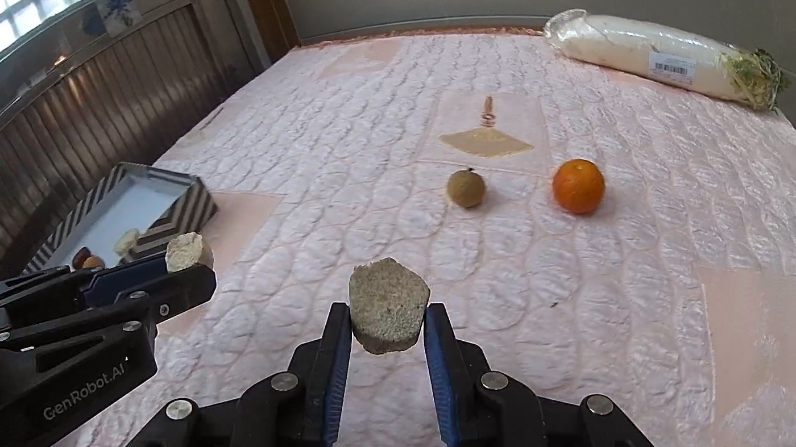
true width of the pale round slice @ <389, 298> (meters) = 0.027
